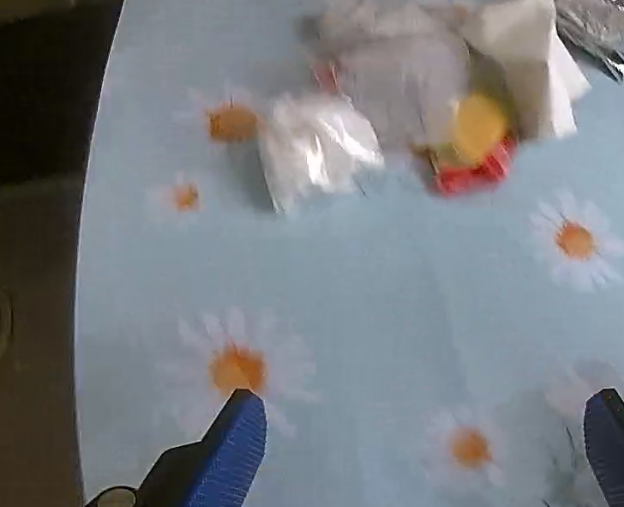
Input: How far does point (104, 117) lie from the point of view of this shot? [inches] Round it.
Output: ~11 inches
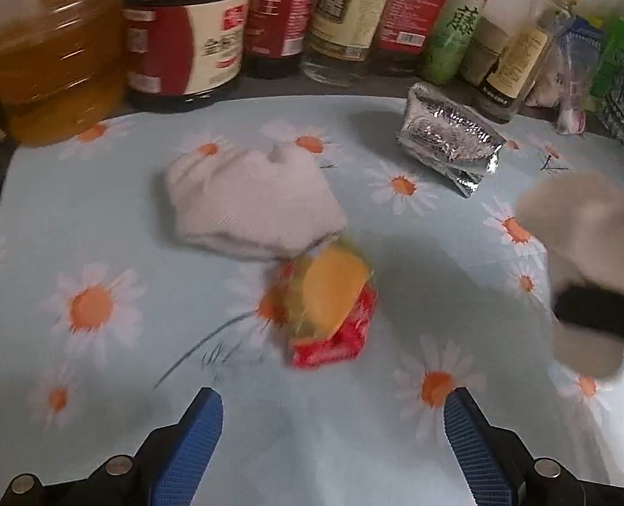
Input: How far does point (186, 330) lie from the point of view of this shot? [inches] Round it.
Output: ~7 inches
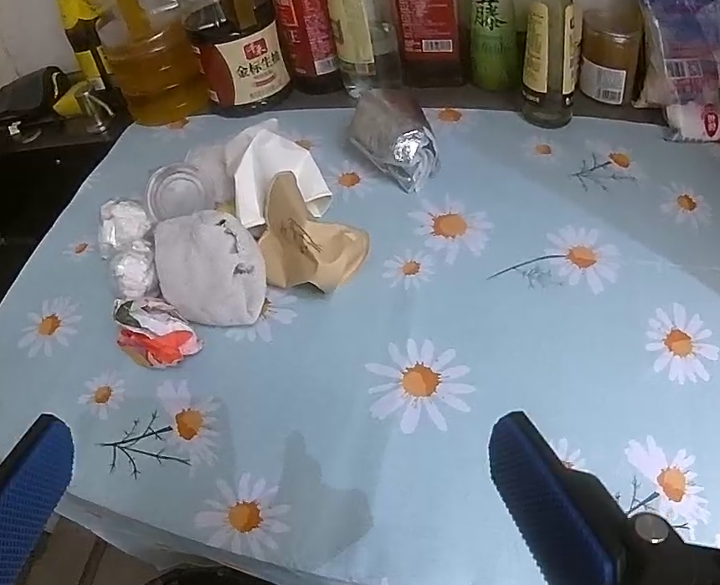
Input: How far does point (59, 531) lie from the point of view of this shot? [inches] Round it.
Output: ~41 inches
